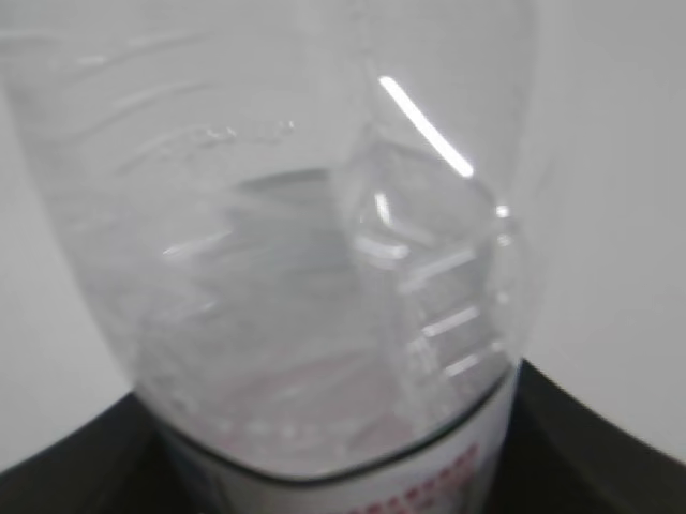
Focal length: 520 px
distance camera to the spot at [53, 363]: 27.9 cm
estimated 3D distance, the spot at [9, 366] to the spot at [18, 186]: 10.3 cm
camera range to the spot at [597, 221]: 28.7 cm
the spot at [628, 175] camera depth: 29.4 cm
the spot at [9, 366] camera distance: 27.8 cm
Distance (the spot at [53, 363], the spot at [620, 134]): 33.6 cm
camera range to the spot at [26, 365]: 27.8 cm
